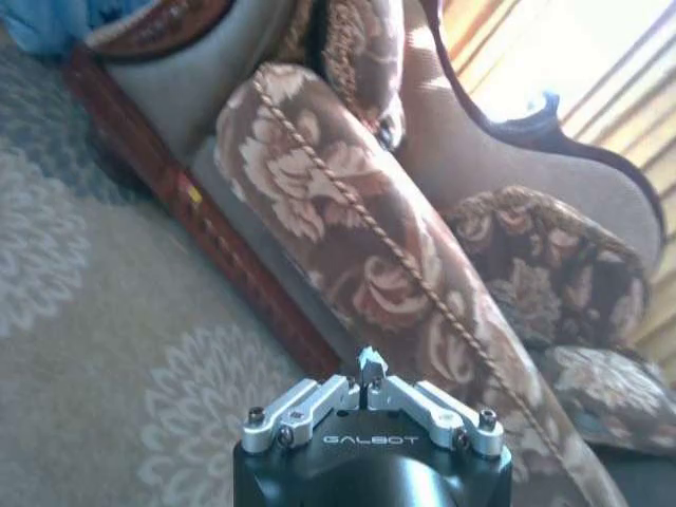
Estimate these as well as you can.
Between the spot at (129, 454) and the spot at (609, 22), what's closest to the camera? -> The spot at (129, 454) is closer.
Please verify whether the lens is less than 50 centimeters from the spot at (195, 72). -> No
From the camera, how far is the spot at (569, 342)? No need to be exact. -> Depth: 130 centimeters.
Depth of the spot at (184, 207) from the viewer? No need to be exact. -> 74 centimeters.
What distance separates the spot at (195, 72) from the spot at (129, 454)? No need to be exact. -> They're about 52 centimeters apart.
Which has more distance from the camera: the spot at (320, 424) or the spot at (171, 344)? -> The more distant is the spot at (171, 344).
